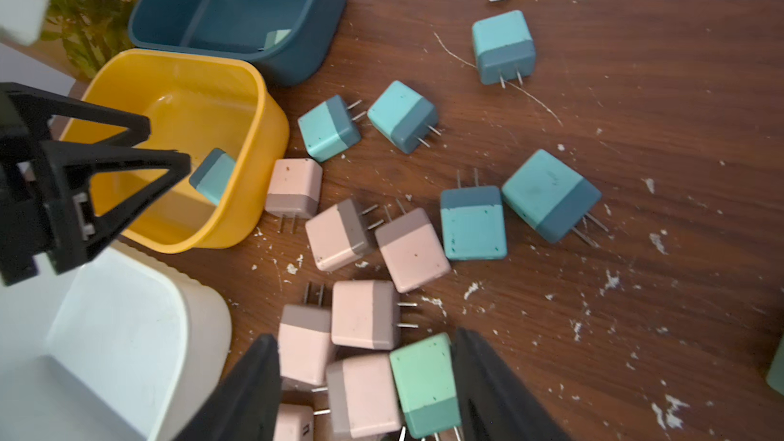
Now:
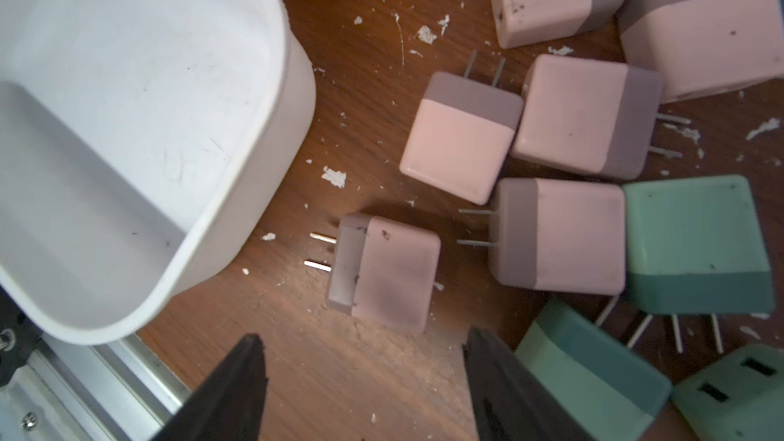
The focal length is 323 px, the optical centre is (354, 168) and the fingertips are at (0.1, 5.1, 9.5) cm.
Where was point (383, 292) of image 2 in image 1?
out of view
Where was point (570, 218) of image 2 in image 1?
[361, 384]
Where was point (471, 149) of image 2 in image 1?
[308, 351]
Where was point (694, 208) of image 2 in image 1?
[420, 362]
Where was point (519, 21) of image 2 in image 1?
[321, 265]
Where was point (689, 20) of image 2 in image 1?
[396, 250]
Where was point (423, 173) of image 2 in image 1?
[288, 373]
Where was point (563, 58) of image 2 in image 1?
[345, 282]
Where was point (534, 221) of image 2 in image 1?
[344, 391]
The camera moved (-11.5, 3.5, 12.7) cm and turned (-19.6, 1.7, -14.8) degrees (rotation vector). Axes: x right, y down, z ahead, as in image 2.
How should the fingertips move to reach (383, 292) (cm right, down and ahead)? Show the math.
In image 1: out of view, so can't triangulate
Depth: about 14.8 cm
Right of the camera: about 1.3 cm
Down from the camera: about 5.3 cm
Offset = (right, down, depth) - fingertips = (1.3, 5.3, 14.8) - (0.1, 5.1, 9.5) = (1.2, 0.2, 5.3) cm
Between the fingers? no
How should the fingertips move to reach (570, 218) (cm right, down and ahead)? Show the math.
In image 1: (361, 384)
Lens distortion: small
Without the rotation = (361, 384) rotated by (19.6, -1.7, 14.8) degrees = (316, 245)
Shift in x = 316 - 570 = -254 px
Pixels from centre = 316 - 354 = -38 px
Depth = (focal length * move right - pixels from centre * move ahead) / shift = (323 * (-11.5) - (-38) * 12.7) / (-254) = (-3714.5 - (-482.6)) / (-254) = -3231.9 / (-254) = 12.7 cm
Right of the camera: about 8.5 cm
Down from the camera: about 1.8 cm
Offset = (right, down, depth) - fingertips = (8.5, 1.8, 12.7) - (0.1, 5.1, 9.5) = (8.4, -3.3, 3.2) cm
Between the fingers? no
